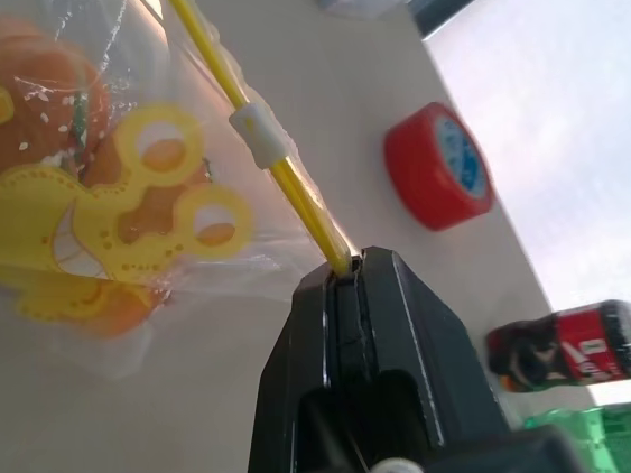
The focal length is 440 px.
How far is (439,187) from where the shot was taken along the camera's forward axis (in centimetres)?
37.4

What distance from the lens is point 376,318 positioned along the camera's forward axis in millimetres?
67

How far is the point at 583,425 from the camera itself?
0.363 m

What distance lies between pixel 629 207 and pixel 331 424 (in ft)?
2.411

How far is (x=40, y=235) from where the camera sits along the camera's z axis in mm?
122

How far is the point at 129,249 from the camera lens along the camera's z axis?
0.135 m

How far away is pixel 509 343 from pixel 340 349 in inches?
14.65

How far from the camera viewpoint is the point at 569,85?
681 millimetres

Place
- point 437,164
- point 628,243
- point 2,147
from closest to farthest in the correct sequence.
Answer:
point 2,147
point 437,164
point 628,243

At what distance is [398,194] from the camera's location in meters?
0.401

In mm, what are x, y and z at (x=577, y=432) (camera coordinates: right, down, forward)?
(218, 163, 365)

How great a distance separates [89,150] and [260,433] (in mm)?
109

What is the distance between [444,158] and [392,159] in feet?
0.144

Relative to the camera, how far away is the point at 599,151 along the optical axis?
0.663 meters

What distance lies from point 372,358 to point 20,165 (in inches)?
4.30

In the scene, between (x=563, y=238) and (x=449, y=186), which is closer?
(x=449, y=186)

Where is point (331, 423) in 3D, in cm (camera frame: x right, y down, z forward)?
(0.2, 2.7, 6.3)

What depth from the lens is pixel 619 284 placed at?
2.110 feet

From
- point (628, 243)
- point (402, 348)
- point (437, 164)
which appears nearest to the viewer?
point (402, 348)

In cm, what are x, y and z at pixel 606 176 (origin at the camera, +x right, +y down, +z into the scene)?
(43.4, -8.9, 65.5)

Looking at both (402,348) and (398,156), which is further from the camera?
(398,156)

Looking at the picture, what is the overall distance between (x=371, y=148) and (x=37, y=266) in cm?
31.2
